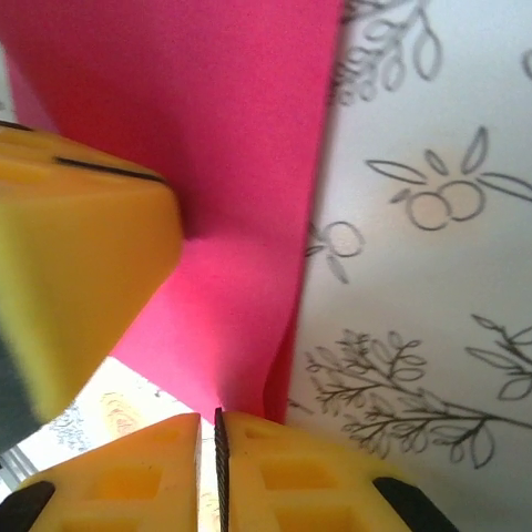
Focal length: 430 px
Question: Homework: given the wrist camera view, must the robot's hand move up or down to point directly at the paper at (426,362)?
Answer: Up.

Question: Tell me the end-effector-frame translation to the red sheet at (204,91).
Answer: Left 0.001 meters; up 0.068 meters; forward 0.007 meters.

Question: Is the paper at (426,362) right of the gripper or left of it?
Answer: Right.

